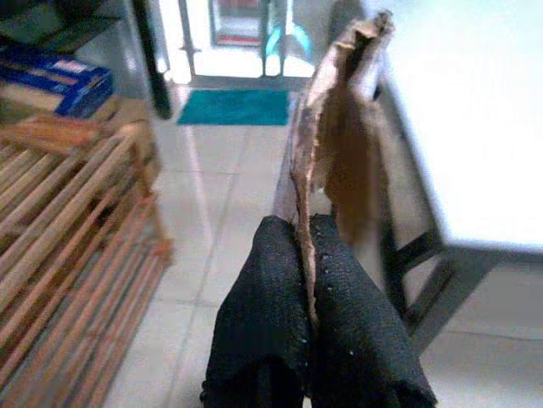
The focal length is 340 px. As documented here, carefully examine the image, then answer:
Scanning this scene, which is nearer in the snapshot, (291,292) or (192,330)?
(291,292)

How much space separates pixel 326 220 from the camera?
3.29 inches

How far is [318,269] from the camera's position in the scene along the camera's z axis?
6.9 centimetres

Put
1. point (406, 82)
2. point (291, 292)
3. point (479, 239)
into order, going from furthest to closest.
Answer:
point (406, 82) > point (479, 239) > point (291, 292)

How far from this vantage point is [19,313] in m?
0.520

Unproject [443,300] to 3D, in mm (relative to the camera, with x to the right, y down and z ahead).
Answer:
(139, 80, 279)

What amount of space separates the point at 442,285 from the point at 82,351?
2.687ft

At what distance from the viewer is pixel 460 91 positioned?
0.292m

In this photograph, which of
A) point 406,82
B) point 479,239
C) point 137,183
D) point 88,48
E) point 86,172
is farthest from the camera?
point 88,48

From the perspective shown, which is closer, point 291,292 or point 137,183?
point 291,292

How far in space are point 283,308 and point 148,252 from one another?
101.6 cm

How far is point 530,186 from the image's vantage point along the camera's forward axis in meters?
0.208

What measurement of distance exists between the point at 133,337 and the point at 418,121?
2.765ft

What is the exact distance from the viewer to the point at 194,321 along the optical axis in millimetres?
879

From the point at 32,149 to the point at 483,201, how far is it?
2.363ft

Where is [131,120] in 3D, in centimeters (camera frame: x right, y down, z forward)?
(-42.6, -24.5, 104.1)

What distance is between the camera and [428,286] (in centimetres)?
30.0

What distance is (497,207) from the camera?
0.641ft

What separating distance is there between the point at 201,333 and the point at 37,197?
0.495m

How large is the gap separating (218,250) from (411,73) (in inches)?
31.93

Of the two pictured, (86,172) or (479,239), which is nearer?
(479,239)

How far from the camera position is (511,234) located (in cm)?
18.2

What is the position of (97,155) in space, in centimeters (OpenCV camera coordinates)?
(-32.4, -8.4, 63.7)
